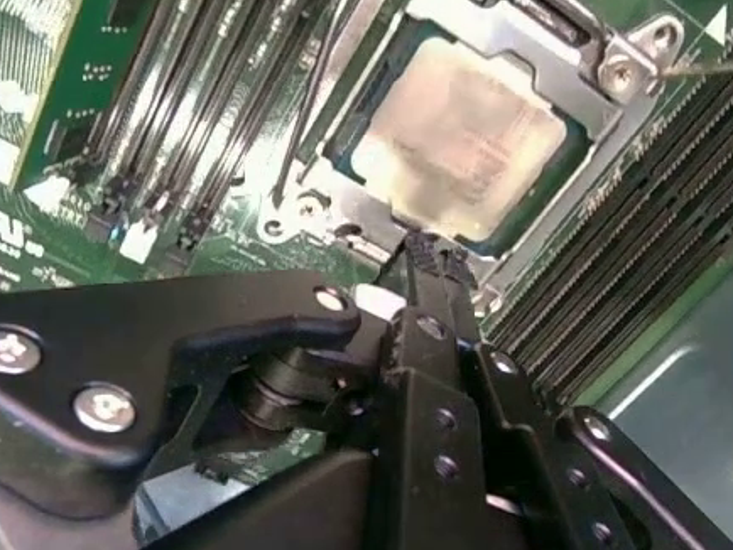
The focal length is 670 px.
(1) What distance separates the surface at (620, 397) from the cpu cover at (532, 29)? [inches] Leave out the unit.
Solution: 4.6
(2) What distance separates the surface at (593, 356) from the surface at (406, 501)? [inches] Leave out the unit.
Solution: 5.9
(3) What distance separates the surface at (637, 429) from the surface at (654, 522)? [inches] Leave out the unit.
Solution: 4.1
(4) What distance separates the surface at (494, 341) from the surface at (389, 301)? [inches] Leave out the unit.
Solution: 3.0
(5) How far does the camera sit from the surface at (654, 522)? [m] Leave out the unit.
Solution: 0.100
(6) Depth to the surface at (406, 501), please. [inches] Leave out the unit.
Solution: 2.8
